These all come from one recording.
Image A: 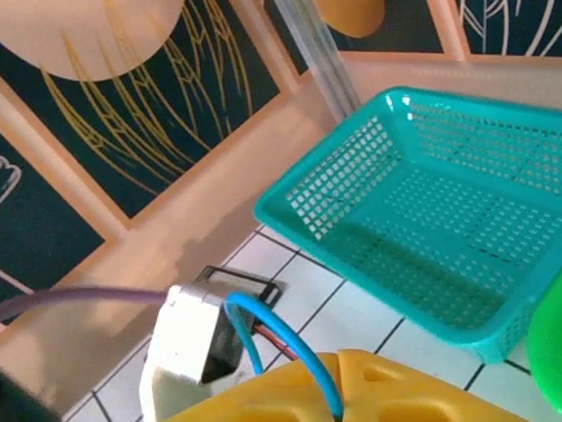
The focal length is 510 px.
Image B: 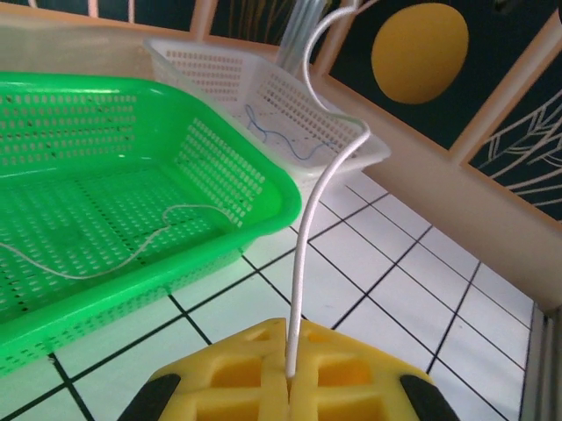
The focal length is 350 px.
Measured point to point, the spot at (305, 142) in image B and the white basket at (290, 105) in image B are 76 mm apart.
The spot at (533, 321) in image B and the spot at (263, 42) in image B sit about 710 mm from each other.
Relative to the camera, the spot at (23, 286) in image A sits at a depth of 690 mm.
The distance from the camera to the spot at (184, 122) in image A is 757 mm.
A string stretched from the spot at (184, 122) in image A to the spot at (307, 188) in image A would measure 228 mm.
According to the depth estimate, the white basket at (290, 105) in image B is 651 mm from the camera.
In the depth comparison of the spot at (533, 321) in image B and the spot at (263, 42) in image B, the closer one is the spot at (533, 321) in image B.
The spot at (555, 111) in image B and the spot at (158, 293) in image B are 644 mm apart.
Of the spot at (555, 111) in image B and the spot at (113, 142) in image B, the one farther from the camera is the spot at (555, 111) in image B.
